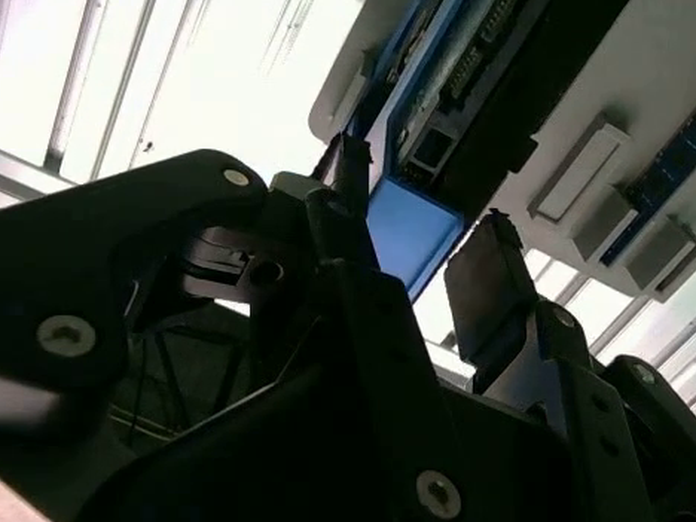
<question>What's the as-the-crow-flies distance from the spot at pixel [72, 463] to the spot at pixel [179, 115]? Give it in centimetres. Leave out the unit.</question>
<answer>25.0</answer>
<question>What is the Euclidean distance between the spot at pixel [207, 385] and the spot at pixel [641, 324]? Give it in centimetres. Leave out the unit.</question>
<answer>122.6</answer>
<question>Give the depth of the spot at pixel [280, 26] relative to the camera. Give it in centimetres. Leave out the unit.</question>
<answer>26.4</answer>
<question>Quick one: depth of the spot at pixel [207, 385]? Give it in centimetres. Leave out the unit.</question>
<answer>142.6</answer>
